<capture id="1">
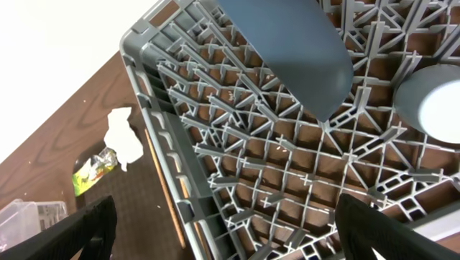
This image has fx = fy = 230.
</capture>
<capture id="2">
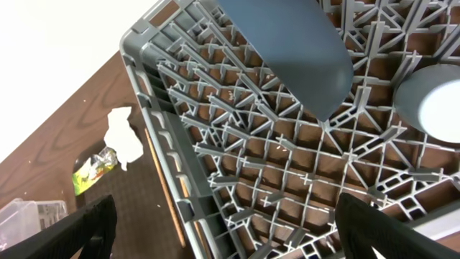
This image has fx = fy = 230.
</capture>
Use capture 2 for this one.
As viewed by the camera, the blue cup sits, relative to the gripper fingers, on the right.
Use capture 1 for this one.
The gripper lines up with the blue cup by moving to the right.
